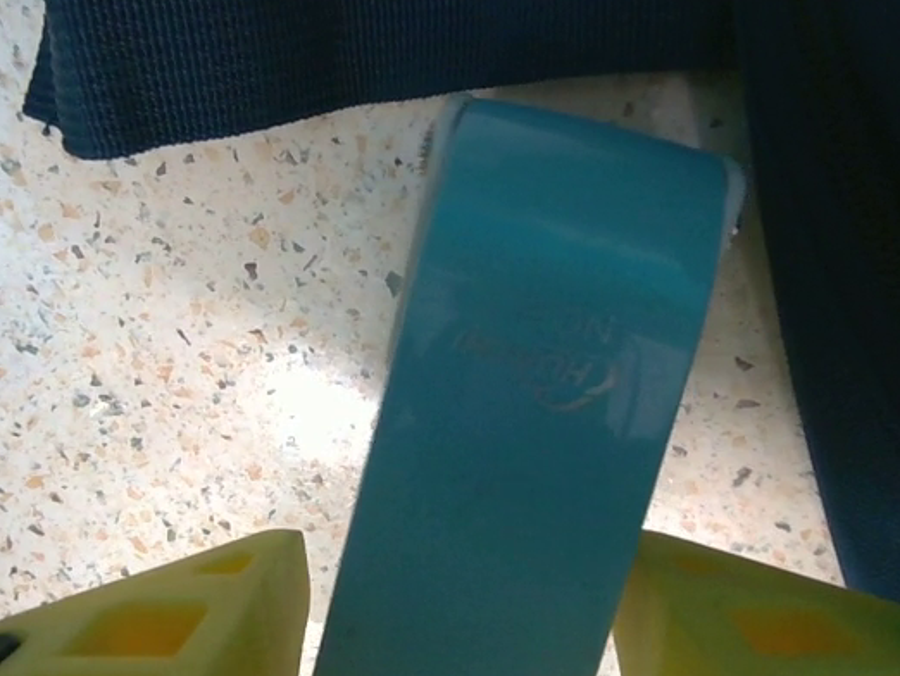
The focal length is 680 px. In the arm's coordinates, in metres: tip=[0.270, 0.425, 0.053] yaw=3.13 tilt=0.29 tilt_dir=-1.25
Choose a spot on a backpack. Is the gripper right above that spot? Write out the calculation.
Backpack: at (876, 237)
Going straight down, the gripper lands at: (454, 559)
Offset right in the picture ≈ 0.062 m
Offset up in the picture ≈ 0.043 m
Picture right, in the arm's axes = (cos(yaw), sin(yaw)) = (cos(3.13), sin(3.13)) = (-1.000, 0.012)
Picture up, in the arm's axes = (-sin(yaw), cos(yaw)) = (-0.012, -1.000)
Move = offset right * picture right + offset up * picture up = 0.062 * (-1.000, 0.012) + 0.043 * (-0.012, -1.000) = (-0.063, -0.042) m
Target = tip + move = (0.270, 0.425) + (-0.063, -0.042) = (0.207, 0.383) m
Distance to move = sqrt((-0.063)^2 + (-0.042)^2) = 0.076 m
Lined up (within 0.02 m)? 0.076 >= 0.02, so no
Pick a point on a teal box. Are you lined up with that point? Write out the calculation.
Teal box: at (549, 409)
Going straight down, the gripper lands at: (454, 559)
Offset right in the picture ≈ 0.012 m
Offset up in the picture ≈ 0.028 m
Picture right, in the arm's axes = (cos(yaw), sin(yaw)) = (cos(3.13), sin(3.13)) = (-1.000, 0.012)
Picture up, in the arm's axes = (-sin(yaw), cos(yaw)) = (-0.012, -1.000)
Move = offset right * picture right + offset up * picture up = 0.012 * (-1.000, 0.012) + 0.028 * (-0.012, -1.000) = (-0.012, -0.028) m
Target = tip + move = (0.270, 0.425) + (-0.012, -0.028) = (0.258, 0.397) m
Distance to move = sqrt((-0.012)^2 + (-0.028)^2) = 0.030 m
Lined up (within 0.02 m)? 0.030 >= 0.02, so no
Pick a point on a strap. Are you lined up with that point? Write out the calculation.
Strap: at (359, 21)
Going straight down, the gripper lands at: (454, 559)
Offset right in the picture ≈ -0.018 m
Offset up in the picture ≈ 0.077 m
Picture right, in the arm's axes = (cos(yaw), sin(yaw)) = (cos(3.13), sin(3.13)) = (-1.000, 0.012)
Picture up, in the arm's axes = (-sin(yaw), cos(yaw)) = (-0.012, -1.000)
Move = offset right * picture right + offset up * picture up = -0.018 * (-1.000, 0.012) + 0.077 * (-0.012, -1.000) = (0.017, -0.077) m
Target = tip + move = (0.270, 0.425) + (0.017, -0.077) = (0.287, 0.348) m
Distance to move = sqrt(0.017^2 + (-0.077)^2) = 0.079 m
Lined up (within 0.02 m)? 0.079 >= 0.02, so no
